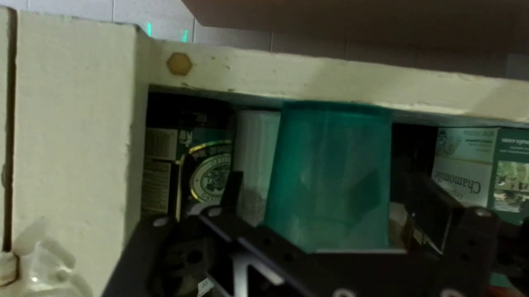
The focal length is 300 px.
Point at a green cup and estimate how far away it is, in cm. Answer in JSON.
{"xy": [330, 161], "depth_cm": 16.1}
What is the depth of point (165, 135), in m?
0.19
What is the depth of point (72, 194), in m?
0.13
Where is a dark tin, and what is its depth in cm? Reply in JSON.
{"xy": [210, 177], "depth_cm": 20.0}
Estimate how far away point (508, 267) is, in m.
0.11
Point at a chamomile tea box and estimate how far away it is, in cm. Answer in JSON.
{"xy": [467, 165], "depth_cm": 23.6}
